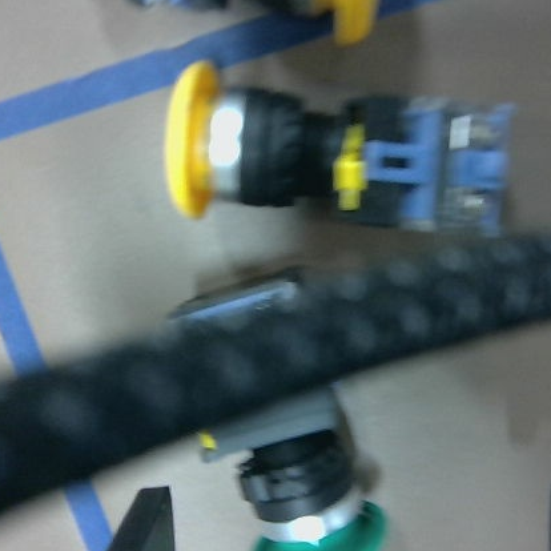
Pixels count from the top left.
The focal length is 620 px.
how much further forward from the gripper tips to the green button @ (313, 542) Depth-wise, along the approach, the green button @ (313, 542) lies in front of the fingers by 0.8 centimetres.
Which side of the fingers is the green button @ (313, 542) on, and how far over? I need to move sideways to line up with the green button @ (313, 542), and the move is 1.1 centimetres left.
Could you work out the full three-part move from my fingertips to the yellow button @ (198, 144)? For the tool tip to get to the yellow button @ (198, 144), move it 3.8 centimetres left, 9.0 centimetres up and 0.4 centimetres back.
Determine, in the wrist camera frame, whether the TCP must shift up or down to point straight at the green button @ (313, 542). For the jaws to point directly at the green button @ (313, 542), the camera frame direction is down.
